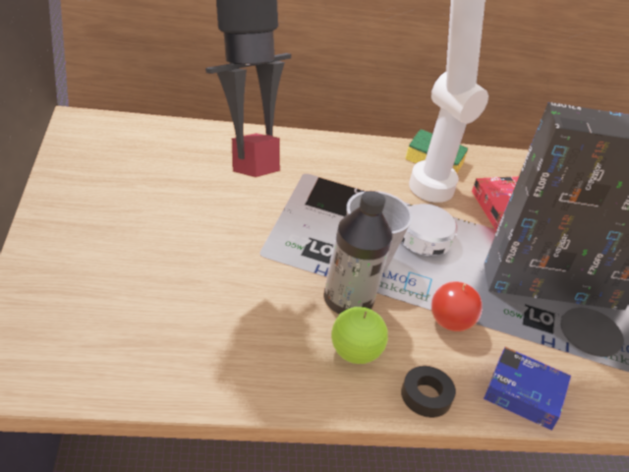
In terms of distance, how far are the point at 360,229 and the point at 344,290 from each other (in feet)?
0.31

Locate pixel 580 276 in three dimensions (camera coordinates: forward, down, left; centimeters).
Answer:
(106.1, 5.6, -36.7)

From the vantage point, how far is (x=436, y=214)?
114.6cm

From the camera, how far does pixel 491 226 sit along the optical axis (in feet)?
3.95

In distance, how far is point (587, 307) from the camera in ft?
3.59

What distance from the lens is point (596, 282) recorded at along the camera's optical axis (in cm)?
106.7

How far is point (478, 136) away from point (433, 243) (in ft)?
1.79

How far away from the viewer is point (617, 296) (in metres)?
1.08

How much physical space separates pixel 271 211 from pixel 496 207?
1.144 feet

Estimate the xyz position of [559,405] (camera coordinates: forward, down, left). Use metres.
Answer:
(0.918, 0.202, -0.293)

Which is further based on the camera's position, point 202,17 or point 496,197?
point 202,17

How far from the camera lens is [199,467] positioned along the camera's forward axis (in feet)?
5.09

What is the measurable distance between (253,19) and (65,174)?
0.45 m

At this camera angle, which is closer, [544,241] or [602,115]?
[602,115]

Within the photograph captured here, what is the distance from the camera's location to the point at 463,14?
100.5cm

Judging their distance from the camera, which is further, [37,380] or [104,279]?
[104,279]

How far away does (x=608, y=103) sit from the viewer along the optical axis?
1.54 meters

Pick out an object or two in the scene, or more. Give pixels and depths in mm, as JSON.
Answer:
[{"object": "bottle", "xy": [359, 256], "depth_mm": 942}, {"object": "box", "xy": [528, 387], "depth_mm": 931}]
